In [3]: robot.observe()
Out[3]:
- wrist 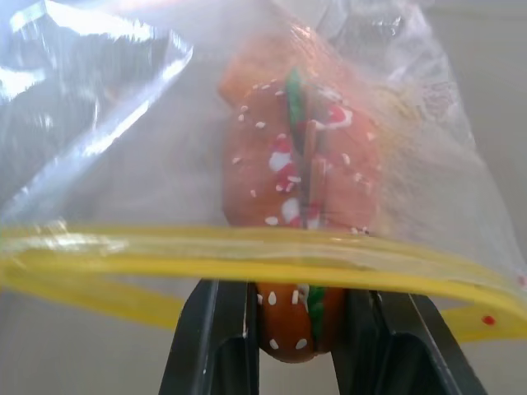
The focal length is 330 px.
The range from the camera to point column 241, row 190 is 71 millimeters.
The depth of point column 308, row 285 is 66 millimeters.
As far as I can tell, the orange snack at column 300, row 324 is 66 millimeters from the camera.
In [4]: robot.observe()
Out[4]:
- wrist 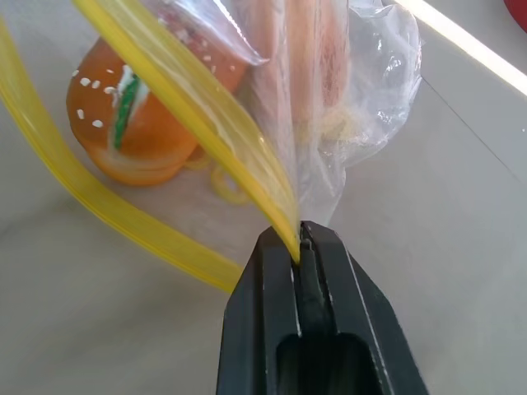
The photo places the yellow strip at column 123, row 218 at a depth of 112 millimeters.
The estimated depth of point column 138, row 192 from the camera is 120 millimeters.
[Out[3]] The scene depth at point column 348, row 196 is 70 millimeters.
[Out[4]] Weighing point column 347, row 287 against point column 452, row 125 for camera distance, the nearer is point column 347, row 287.
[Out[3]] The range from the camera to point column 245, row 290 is 65 millimeters.
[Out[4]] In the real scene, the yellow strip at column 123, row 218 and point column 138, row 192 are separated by 12 millimeters, point to point.
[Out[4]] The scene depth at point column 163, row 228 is 116 millimeters.
